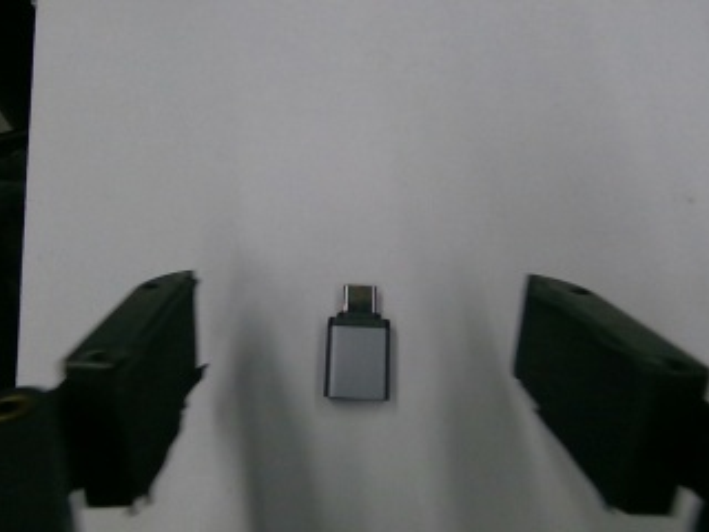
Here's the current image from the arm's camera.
I want to know how far the spot at (189,147) is from the camera. In centimeters, please. Digits only.
13.1
How far back from the lens is the small adapter seen at (355,355)? In centimeters, please. Digits only.
11.0
Need depth of the spot at (145,87) from the camera. In centimeters, please. Digits only.
13.6
For this image, determine the depth of the spot at (581,87). In centimeters, please. Digits only.
13.8
Checking: how far is the small adapter seen at (355,355) from the spot at (461,344)? In centimeters, please. Digits only.
2.7
Kindly provide the distance between the spot at (145,87) and the spot at (131,413). In centimeters, please. Digits only.
10.8
Please report how much more distance separates the camera from the spot at (477,422) than from the spot at (131,413). In centimeters, please. Digits only.
5.1
